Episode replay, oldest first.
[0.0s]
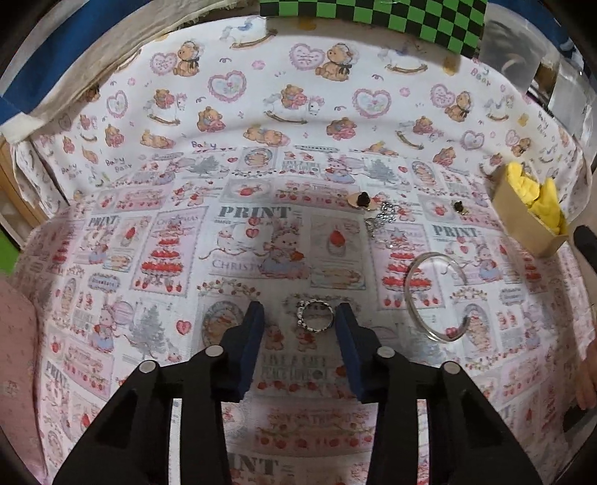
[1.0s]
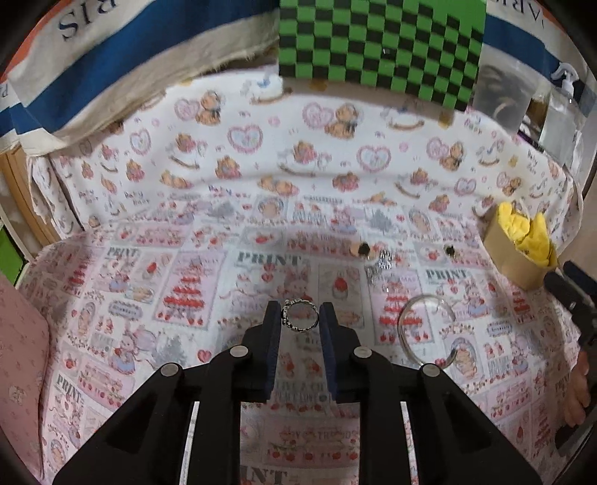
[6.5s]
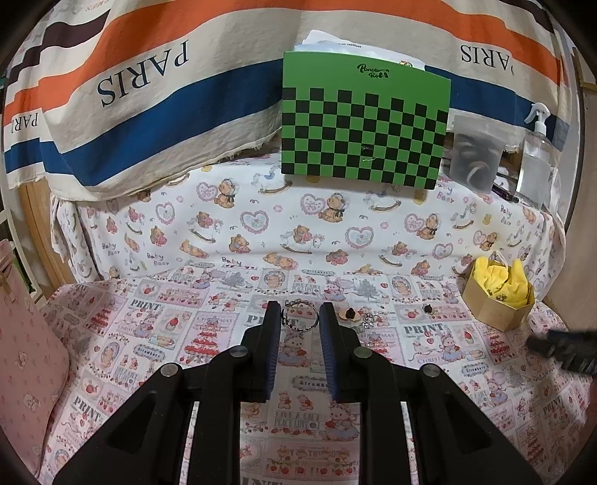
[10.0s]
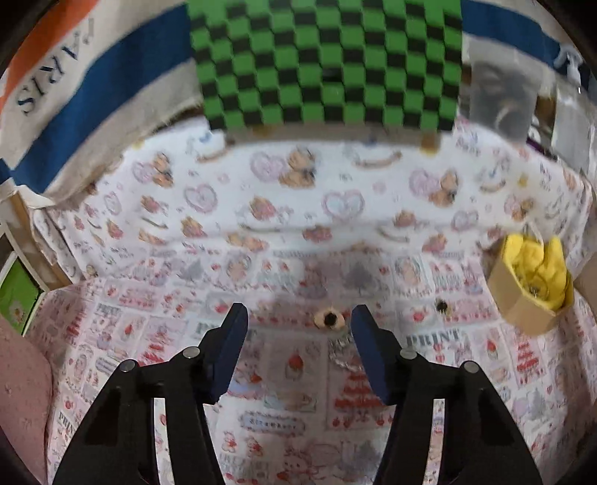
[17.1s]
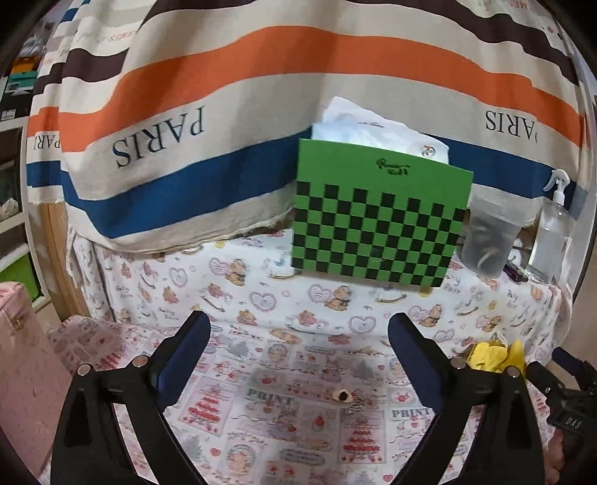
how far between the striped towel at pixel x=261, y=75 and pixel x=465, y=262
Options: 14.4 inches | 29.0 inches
14.4 inches
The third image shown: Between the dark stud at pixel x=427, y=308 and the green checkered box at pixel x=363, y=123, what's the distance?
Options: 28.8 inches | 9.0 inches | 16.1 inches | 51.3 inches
9.0 inches
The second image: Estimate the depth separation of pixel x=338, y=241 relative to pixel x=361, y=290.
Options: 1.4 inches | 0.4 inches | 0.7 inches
1.4 inches
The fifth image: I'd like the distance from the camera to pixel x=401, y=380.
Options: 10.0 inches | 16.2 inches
10.0 inches
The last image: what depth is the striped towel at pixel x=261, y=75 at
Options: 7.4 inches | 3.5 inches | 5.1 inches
7.4 inches
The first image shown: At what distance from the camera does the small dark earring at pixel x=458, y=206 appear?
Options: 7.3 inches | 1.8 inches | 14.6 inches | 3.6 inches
7.3 inches
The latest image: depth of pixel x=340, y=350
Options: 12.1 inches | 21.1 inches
12.1 inches
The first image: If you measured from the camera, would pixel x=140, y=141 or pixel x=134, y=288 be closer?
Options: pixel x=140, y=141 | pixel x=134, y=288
pixel x=134, y=288
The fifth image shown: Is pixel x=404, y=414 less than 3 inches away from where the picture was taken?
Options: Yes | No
No
